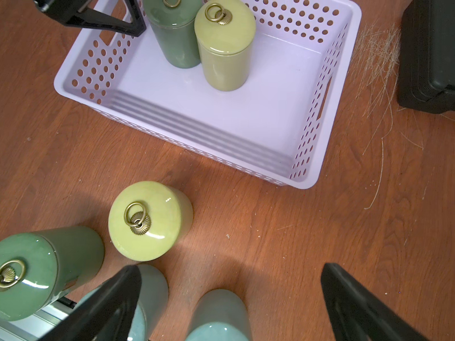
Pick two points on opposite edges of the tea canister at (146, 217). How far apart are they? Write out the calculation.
Physical span ≈ 7.6 cm
Edge pixels: (121, 191), (173, 245)
Span in the image = sqrt((173 - 121)^2 + (245 - 191)^2) = 75 px
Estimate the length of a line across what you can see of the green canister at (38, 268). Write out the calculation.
Physical span ≈ 7.5 cm
Edge pixels: (18, 233), (56, 299)
Span in the image = sqrt((56 - 18)^2 + (299 - 233)^2) = 76 px
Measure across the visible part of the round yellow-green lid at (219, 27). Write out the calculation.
Physical span ≈ 7.7 cm
Edge pixels: (194, 27), (255, 27)
Span in the image = 255 - 194 = 61 px
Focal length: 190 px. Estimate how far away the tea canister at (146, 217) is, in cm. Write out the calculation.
Distance from the camera = focal length * physical span / span in the image = 190 * 7.6 / 75 = 19.3 cm
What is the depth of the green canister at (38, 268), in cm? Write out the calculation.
Distance from the camera = focal length * physical span / span in the image = 190 * 7.5 / 76 = 18.8 cm
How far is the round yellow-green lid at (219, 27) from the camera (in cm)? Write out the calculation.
Distance from the camera = focal length * physical span / span in the image = 190 * 7.7 / 61 = 24.0 cm
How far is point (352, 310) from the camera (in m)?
0.075
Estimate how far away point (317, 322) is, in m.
0.264
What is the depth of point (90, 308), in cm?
6.6
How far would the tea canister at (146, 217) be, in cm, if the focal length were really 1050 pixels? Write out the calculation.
Distance from the camera = focal length * physical span / span in the image = 1050 * 7.6 / 75 = 106.4 cm
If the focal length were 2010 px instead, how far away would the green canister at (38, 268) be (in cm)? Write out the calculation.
Distance from the camera = focal length * physical span / span in the image = 2010 * 7.5 / 76 = 198.4 cm
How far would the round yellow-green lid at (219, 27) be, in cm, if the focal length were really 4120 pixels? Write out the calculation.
Distance from the camera = focal length * physical span / span in the image = 4120 * 7.7 / 61 = 520.1 cm
